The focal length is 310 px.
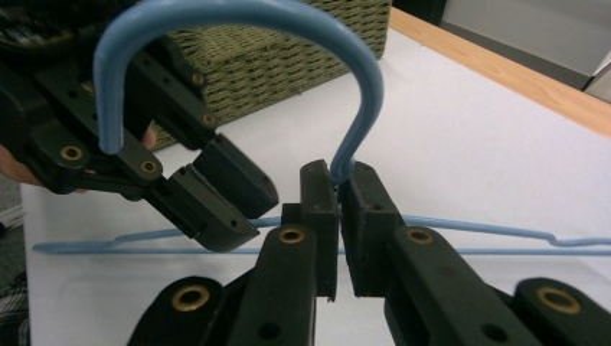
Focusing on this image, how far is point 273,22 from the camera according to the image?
0.048 meters

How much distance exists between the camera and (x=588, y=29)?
135.0 centimetres

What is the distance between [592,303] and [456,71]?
0.400 m

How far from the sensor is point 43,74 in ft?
0.367

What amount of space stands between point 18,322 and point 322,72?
0.380 meters

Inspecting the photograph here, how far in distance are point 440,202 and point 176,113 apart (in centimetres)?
22.2

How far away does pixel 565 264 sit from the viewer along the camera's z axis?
228 mm

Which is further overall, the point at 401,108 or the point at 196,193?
the point at 401,108

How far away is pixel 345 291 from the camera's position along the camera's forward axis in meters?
0.222

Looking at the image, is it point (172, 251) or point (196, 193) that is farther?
point (172, 251)

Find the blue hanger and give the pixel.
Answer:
(238, 12)

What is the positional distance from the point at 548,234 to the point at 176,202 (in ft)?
0.893

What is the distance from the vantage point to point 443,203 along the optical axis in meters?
0.266

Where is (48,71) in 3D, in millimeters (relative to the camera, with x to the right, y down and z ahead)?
(-94, -37, 113)

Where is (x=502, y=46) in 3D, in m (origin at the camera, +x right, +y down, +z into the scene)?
(1.041, -0.664, 1.640)

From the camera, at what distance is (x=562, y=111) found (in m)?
0.365

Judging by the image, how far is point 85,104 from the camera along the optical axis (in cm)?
11.4

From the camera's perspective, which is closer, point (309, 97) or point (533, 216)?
point (533, 216)
